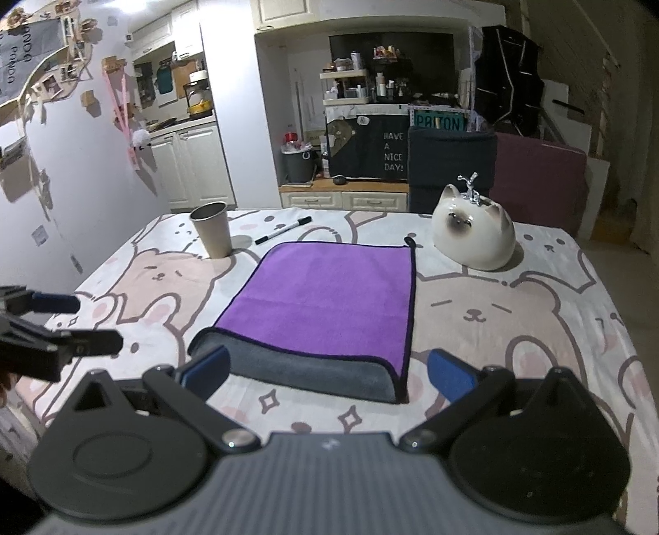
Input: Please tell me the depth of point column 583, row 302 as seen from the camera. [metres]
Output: 0.401 metres
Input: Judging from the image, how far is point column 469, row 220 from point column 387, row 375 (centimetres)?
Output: 30.7 centimetres
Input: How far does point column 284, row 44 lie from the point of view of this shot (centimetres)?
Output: 193.5 centimetres
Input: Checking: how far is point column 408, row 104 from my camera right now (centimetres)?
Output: 175.5 centimetres
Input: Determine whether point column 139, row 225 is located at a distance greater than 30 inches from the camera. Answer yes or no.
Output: yes
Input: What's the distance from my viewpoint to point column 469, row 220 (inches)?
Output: 18.9 inches
